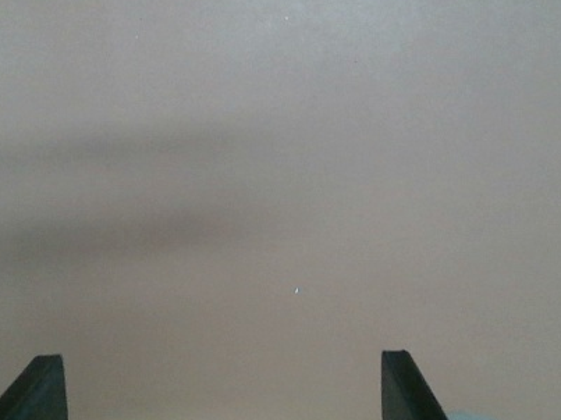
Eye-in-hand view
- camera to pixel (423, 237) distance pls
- Depth: 64.0 centimeters.
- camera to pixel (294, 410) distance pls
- Depth: 69.8 centimeters.
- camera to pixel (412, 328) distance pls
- Depth: 67.3 centimeters.
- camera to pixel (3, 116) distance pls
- Depth: 57.4 centimeters.
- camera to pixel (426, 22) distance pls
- Depth: 56.9 centimeters.
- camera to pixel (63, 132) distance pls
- Depth: 58.3 centimeters.
